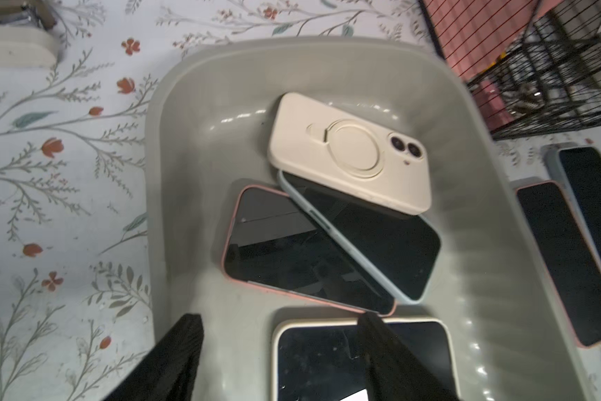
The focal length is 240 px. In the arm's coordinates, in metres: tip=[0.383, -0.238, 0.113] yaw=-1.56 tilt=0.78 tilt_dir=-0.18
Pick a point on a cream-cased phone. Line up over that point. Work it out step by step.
Cream-cased phone: pixel (328, 146)
Spot straight below the gripper: (254, 298)
Offset right in the picture ≈ 0.057 m
Offset up in the picture ≈ 0.112 m
Picture right, in the arm's axes = (cos(yaw), sin(yaw)) = (cos(-1.56), sin(-1.56)) = (0.011, -1.000)
Picture up, in the arm's axes = (-sin(yaw), cos(yaw)) = (1.000, 0.011)
Move = offset right * picture right + offset up * picture up = 0.057 * (0.011, -1.000) + 0.112 * (1.000, 0.011) = (0.113, -0.056) m
Target = tip + move = (0.383, -0.238) + (0.113, -0.056) = (0.496, -0.294) m
Length of the move = sqrt(0.113^2 + (-0.056)^2) = 0.126 m
Lined up to begin with (within 0.02 m)? 0.126 >= 0.02, so no
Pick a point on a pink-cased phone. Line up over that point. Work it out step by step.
Pink-cased phone: pixel (351, 308)
Spot straight below the gripper: (254, 298)
Offset right in the picture ≈ 0.077 m
Offset up in the picture ≈ -0.009 m
Picture right, in the arm's axes = (cos(yaw), sin(yaw)) = (cos(-1.56), sin(-1.56)) = (0.011, -1.000)
Picture up, in the arm's axes = (-sin(yaw), cos(yaw)) = (1.000, 0.011)
Move = offset right * picture right + offset up * picture up = 0.077 * (0.011, -1.000) + (-0.009) * (1.000, 0.011) = (-0.008, -0.077) m
Target = tip + move = (0.383, -0.238) + (-0.008, -0.077) = (0.375, -0.315) m
Length of the move = sqrt((-0.008)^2 + (-0.077)^2) = 0.077 m
Lined up to begin with (within 0.02 m)? 0.077 >= 0.02, so no
